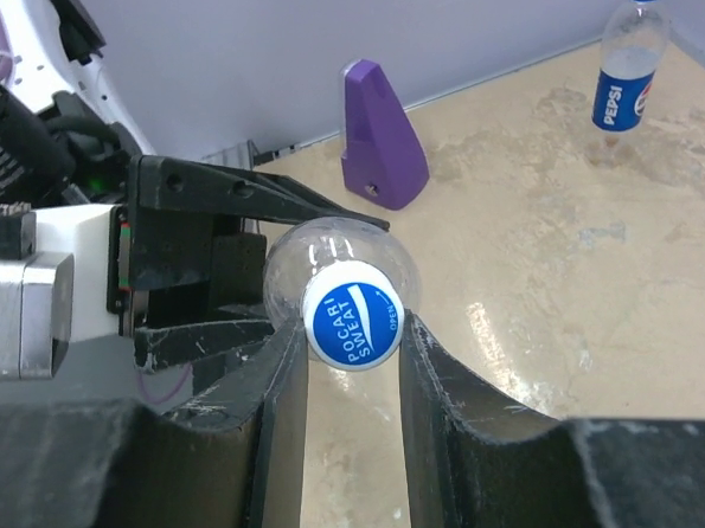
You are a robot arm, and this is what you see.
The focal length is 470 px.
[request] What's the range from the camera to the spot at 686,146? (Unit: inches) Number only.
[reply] 23.7
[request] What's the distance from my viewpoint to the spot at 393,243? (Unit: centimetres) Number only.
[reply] 19.2
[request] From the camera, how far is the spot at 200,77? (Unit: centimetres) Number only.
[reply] 73.5
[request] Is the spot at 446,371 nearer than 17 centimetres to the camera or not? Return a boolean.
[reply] True
